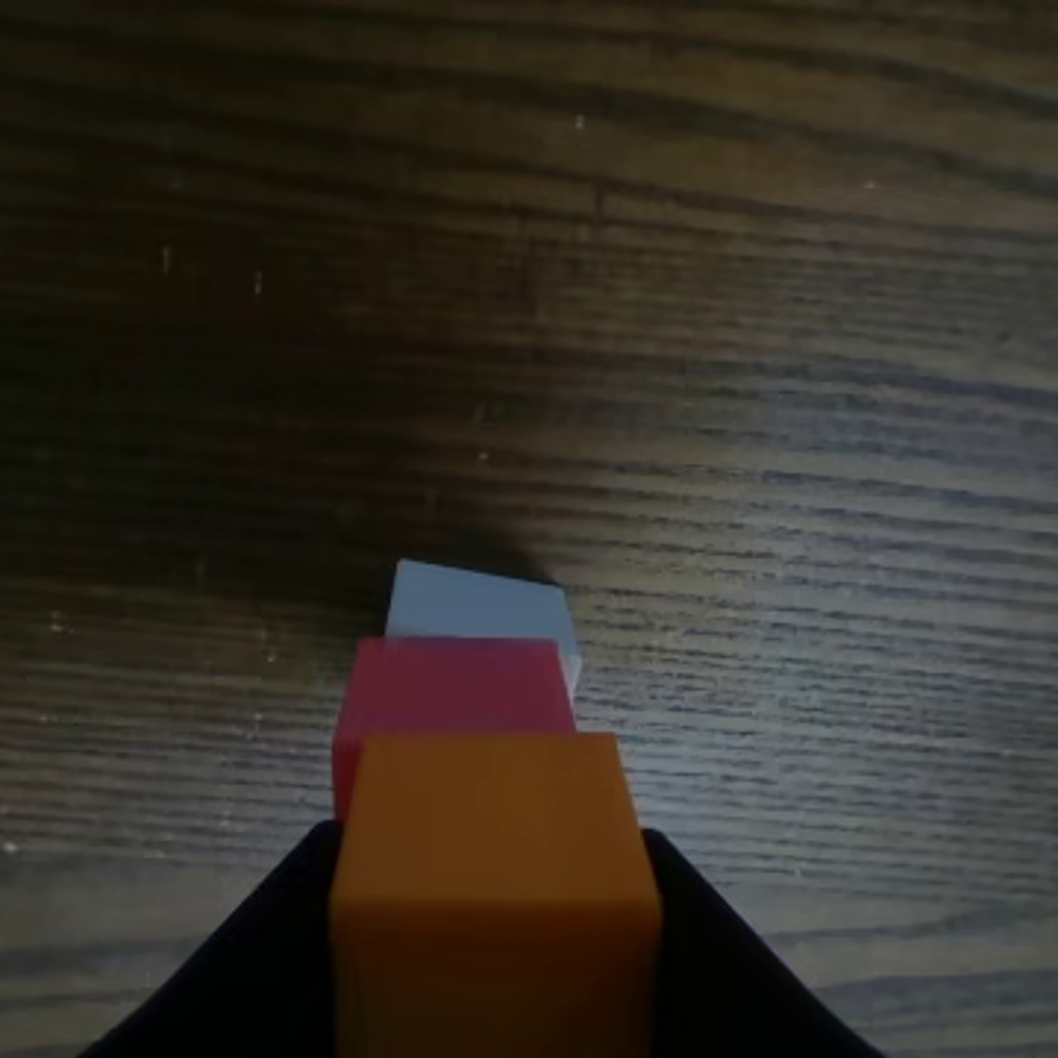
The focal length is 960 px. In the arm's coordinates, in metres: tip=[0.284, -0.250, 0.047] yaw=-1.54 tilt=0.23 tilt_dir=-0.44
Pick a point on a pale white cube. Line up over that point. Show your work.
Pale white cube: pixel (483, 606)
Going straight down, the gripper lands at: (478, 884)
Error right in the picture ≈ 0.003 m
Error up in the picture ≈ 0.013 m
Picture right, in the arm's axes = (cos(yaw), sin(yaw)) = (cos(-1.54), sin(-1.54)) = (0.031, -1.000)
Picture up, in the arm's axes = (-sin(yaw), cos(yaw)) = (1.000, 0.031)
Move = error right · picture right + error up · picture up = 0.003 · (0.031, -1.000) + 0.013 · (1.000, 0.031) = (0.013, -0.003) m
New position = tip + move = (0.284, -0.250) + (0.013, -0.003) = (0.297, -0.253) m
Distance to move = √(0.013² + (-0.003)²) = 0.013 m
Lined up before the move (within 0.02 m)? 0.013 < 0.02, so yes
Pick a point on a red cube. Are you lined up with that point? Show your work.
Red cube: pixel (451, 700)
Going straight down, the gripper lands at: (478, 884)
Error right in the picture ≈ -0.003 m
Error up in the picture ≈ 0.012 m
Picture right, in the arm's axes = (cos(yaw), sin(yaw)) = (cos(-1.54), sin(-1.54)) = (0.031, -1.000)
Picture up, in the arm's axes = (-sin(yaw), cos(yaw)) = (1.000, 0.031)
Move = error right · picture right + error up · picture up = -0.003 · (0.031, -1.000) + 0.012 · (1.000, 0.031) = (0.012, 0.003) m
New position = tip + move = (0.284, -0.250) + (0.012, 0.003) = (0.296, -0.247) m
Distance to move = √(0.012² + 0.003²) = 0.012 m
Lined up (within 0.02 m)? 0.012 < 0.02, so yes
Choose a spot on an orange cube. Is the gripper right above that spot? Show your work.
Orange cube: pixel (495, 880)
Going straight down, the gripper lands at: (478, 884)
Error right in the picture ≈ 0.001 m
Error up in the picture ≈ 0.012 m
Picture right, in the arm's axes = (cos(yaw), sin(yaw)) = (cos(-1.54), sin(-1.54)) = (0.031, -1.000)
Picture up, in the arm's axes = (-sin(yaw), cos(yaw)) = (1.000, 0.031)
Move = error right · picture right + error up · picture up = 0.001 · (0.031, -1.000) + 0.012 · (1.000, 0.031) = (0.012, -0.001) m
New position = tip + move = (0.284, -0.250) + (0.012, -0.001) = (0.296, -0.251) m
Distance to move = √(0.012² + (-0.001)²) = 0.012 m
Lined up (within 0.02 m)? 0.012 < 0.02, so yes
